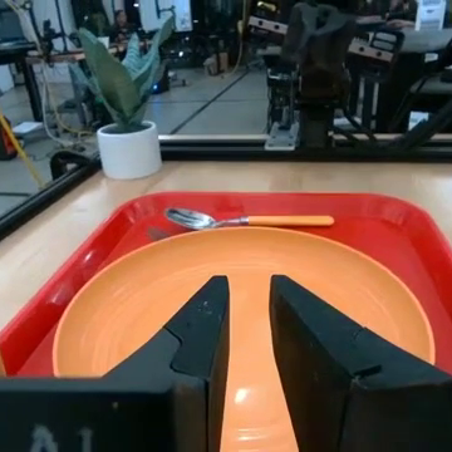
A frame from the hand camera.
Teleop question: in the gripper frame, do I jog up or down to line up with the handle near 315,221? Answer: down
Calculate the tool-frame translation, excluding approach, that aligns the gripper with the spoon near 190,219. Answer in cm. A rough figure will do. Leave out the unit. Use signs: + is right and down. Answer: (-4, 10)
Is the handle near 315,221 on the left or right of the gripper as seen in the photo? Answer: right
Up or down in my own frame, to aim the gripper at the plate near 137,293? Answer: down
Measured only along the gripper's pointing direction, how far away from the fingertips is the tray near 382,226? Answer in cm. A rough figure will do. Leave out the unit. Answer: 33
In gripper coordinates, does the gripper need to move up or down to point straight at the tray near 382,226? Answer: down
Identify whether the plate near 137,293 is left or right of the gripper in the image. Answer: left
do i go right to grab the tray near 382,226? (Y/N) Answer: Y.
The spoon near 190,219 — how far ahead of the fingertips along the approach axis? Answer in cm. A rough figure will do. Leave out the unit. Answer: 36
